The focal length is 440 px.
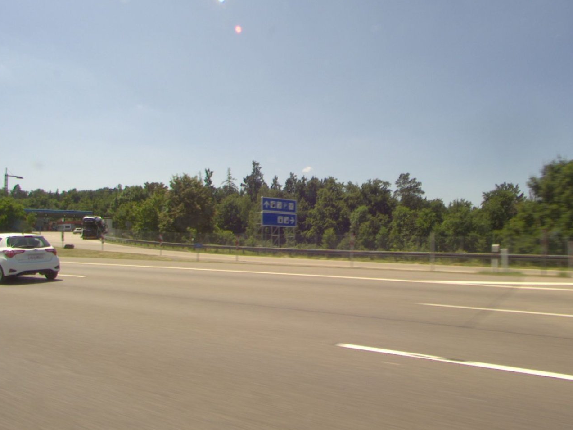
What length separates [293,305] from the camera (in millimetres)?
9028

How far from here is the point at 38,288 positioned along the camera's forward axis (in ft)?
40.6

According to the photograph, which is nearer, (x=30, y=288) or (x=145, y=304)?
(x=145, y=304)

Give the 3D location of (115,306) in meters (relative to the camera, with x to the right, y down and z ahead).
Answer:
(-3.47, 1.80, 9.14)

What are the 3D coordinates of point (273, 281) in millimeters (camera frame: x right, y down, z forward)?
(-378, 1949, 13472)

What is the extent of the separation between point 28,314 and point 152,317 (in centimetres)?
247

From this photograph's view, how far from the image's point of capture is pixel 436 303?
9.12m

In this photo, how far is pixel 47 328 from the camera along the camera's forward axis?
720 cm

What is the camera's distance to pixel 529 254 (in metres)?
24.9

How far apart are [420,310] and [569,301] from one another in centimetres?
375

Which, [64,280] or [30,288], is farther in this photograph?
[64,280]

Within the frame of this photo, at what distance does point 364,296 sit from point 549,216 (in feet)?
67.4

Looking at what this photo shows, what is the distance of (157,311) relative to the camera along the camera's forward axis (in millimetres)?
8536

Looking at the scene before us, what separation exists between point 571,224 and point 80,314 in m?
24.9

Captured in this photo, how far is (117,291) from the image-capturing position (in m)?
11.5

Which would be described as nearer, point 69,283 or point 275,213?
point 69,283

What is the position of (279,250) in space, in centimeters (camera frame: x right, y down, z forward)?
(-59, 288, 3704)

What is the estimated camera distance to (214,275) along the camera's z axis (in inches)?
601

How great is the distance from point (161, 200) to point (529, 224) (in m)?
55.6

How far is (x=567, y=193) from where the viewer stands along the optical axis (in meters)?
23.7

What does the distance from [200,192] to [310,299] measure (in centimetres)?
4920

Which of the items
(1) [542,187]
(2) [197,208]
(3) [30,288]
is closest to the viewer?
(3) [30,288]

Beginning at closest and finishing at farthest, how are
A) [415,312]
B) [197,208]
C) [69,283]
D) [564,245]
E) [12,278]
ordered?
[415,312], [69,283], [12,278], [564,245], [197,208]
